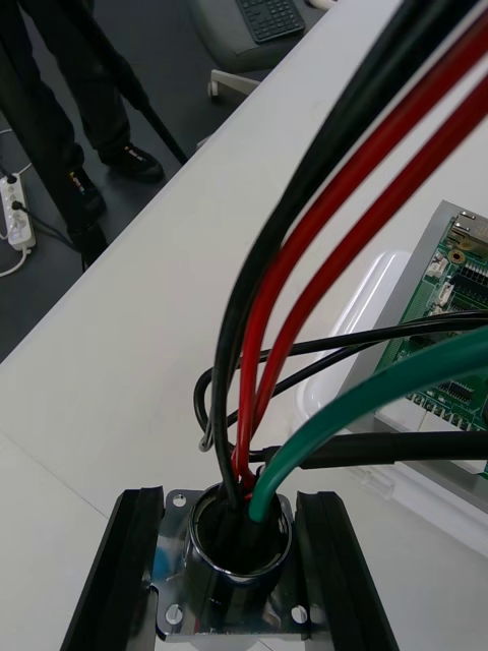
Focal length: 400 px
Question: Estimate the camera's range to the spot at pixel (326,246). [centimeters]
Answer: Around 40.8cm.

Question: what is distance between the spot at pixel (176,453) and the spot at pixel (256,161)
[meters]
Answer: Around 0.338m.

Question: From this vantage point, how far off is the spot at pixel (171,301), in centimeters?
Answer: Around 39.5cm.

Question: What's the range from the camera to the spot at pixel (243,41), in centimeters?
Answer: Around 92.7cm.

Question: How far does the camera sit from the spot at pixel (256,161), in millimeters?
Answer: Around 470mm.

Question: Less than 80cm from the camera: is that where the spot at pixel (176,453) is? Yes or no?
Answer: Yes.

